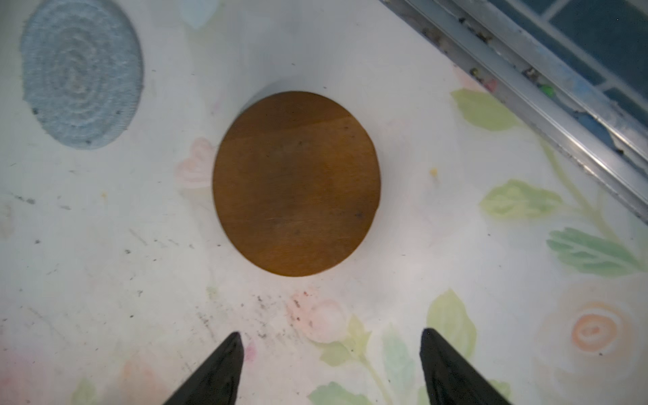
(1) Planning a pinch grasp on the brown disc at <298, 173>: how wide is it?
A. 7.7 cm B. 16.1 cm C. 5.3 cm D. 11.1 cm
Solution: D
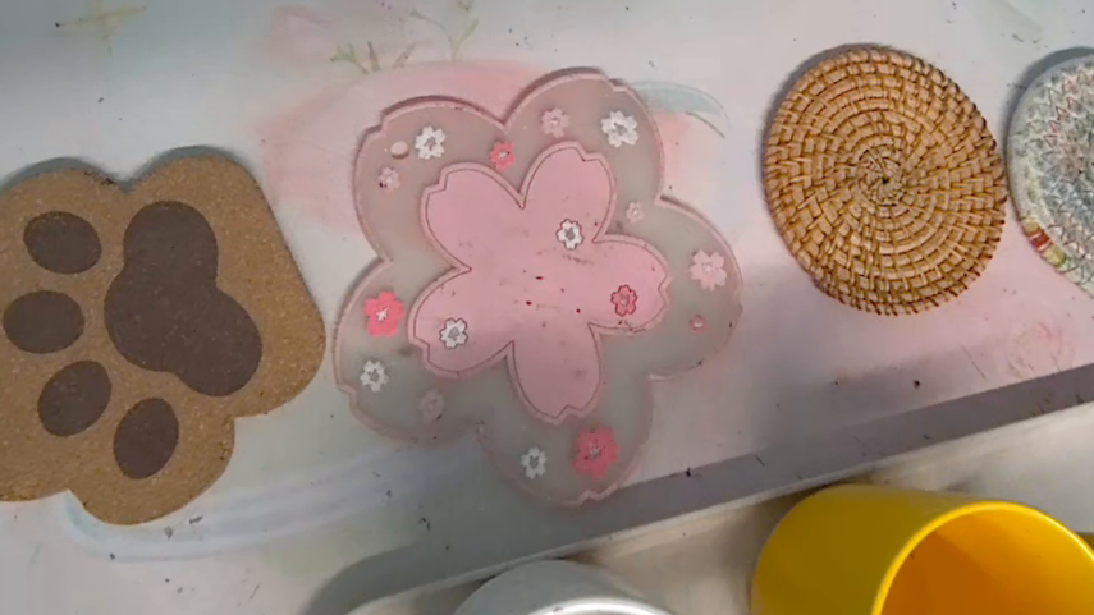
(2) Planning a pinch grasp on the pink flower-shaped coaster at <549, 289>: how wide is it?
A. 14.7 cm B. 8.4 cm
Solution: A
